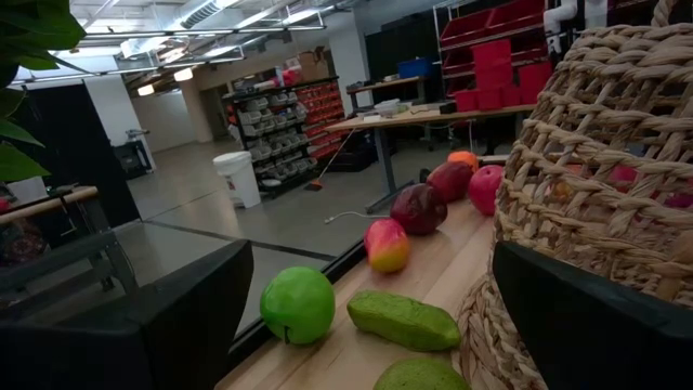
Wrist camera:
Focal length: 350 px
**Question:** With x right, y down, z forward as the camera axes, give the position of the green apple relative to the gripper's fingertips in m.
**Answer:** (-0.064, 0.087, 0.250)

